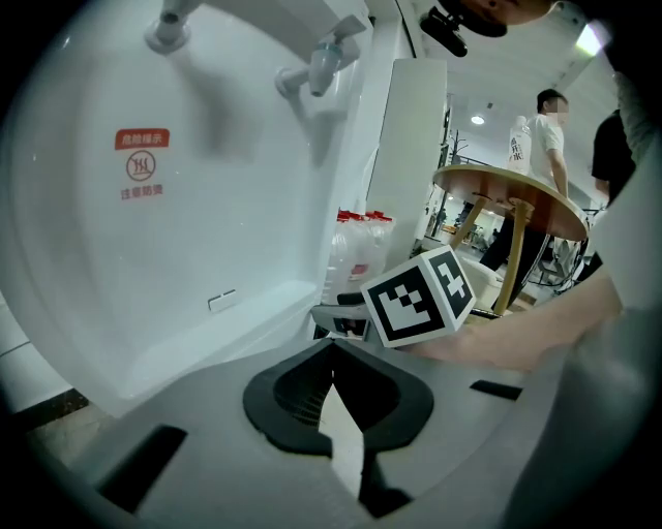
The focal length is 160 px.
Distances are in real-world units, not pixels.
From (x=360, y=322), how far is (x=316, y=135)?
22.9 cm

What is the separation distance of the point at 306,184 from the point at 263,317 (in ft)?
0.514

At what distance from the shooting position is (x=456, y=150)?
162.7cm

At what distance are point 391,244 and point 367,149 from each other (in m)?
0.739

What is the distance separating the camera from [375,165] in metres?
1.006

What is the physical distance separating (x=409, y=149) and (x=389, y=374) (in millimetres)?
1255

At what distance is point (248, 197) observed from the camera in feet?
0.403

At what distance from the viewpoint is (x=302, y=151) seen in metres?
0.146

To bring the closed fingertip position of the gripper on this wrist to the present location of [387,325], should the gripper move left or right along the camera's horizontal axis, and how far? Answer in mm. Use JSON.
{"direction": "right", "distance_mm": 41}

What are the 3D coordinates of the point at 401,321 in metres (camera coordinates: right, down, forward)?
(0.059, 0.049, 0.119)

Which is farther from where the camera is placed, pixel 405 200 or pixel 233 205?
pixel 405 200

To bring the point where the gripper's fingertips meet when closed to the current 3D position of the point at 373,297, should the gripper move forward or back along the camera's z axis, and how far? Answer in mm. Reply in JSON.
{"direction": "forward", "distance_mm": 25}

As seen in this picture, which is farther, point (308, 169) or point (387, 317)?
point (308, 169)

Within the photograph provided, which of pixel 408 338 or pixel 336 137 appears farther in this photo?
pixel 336 137

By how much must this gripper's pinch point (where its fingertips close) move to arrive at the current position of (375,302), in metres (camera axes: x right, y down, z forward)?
(0.032, -0.019, 0.024)

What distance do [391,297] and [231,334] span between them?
148 millimetres

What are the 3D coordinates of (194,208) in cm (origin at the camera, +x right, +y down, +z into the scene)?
(-9.8, -4.0, 8.9)

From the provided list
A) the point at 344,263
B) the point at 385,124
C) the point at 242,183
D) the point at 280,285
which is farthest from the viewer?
the point at 385,124

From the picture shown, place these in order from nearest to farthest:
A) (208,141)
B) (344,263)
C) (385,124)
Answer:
(208,141)
(344,263)
(385,124)

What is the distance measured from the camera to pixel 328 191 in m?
0.176

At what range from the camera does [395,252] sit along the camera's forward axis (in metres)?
1.120

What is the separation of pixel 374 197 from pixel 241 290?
1142 mm

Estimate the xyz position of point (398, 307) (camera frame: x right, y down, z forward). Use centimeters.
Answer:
(5.6, 3.7, 12.1)

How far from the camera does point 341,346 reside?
0.092 meters

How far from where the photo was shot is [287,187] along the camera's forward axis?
152 millimetres

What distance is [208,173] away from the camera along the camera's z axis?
8.7cm

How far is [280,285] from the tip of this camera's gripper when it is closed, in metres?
0.119
